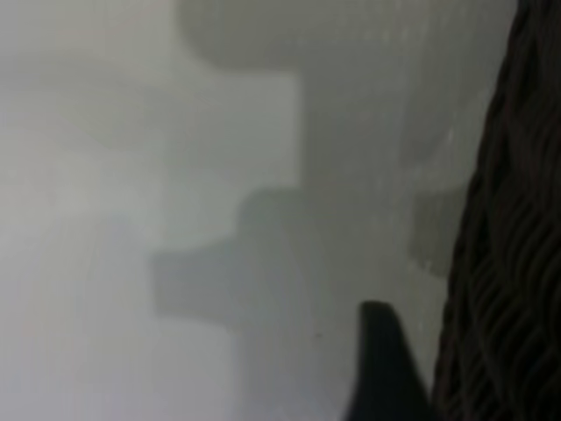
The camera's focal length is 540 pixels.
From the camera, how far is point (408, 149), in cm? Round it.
15 cm

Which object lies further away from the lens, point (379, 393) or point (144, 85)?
point (144, 85)

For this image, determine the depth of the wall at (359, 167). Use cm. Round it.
15 cm

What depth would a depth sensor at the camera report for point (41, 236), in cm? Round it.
15 cm

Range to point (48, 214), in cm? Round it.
15 cm

